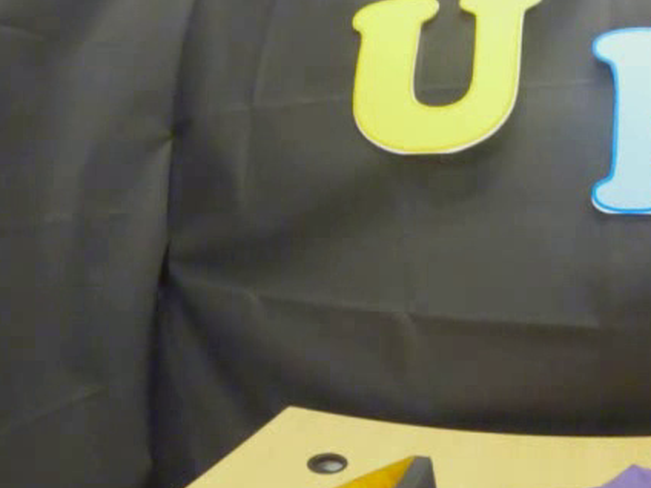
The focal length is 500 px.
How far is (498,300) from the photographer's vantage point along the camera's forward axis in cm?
69.8

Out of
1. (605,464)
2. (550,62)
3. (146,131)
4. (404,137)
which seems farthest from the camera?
(146,131)

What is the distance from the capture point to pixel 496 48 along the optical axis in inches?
28.51

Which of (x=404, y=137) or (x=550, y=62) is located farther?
(x=404, y=137)

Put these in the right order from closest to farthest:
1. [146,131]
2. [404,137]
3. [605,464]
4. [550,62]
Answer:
[605,464] < [550,62] < [404,137] < [146,131]

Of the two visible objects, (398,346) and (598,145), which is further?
(398,346)

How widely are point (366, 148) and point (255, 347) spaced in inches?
20.09

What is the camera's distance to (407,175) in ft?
2.592

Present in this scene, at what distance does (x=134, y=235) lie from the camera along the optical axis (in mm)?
1125

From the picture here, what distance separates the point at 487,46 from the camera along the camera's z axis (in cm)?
73.3

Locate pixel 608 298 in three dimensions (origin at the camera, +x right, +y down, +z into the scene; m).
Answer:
(0.396, 0.094, 0.602)

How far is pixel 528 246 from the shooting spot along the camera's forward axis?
671 millimetres

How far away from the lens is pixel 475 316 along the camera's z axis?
2.359 ft

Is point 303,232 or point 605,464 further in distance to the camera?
point 303,232

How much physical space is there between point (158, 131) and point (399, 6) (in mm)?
694

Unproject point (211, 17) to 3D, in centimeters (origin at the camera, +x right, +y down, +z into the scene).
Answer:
(-37.4, -64.6, 116.8)

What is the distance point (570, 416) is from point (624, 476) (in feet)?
0.659

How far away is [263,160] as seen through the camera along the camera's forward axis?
0.998m

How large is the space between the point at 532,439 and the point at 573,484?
0.445ft

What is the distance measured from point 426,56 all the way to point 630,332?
25.28 inches

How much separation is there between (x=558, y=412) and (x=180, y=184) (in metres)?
0.973

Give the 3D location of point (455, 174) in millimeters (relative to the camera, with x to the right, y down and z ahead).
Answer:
(202, -126, 741)

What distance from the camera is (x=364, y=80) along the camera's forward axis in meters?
0.863
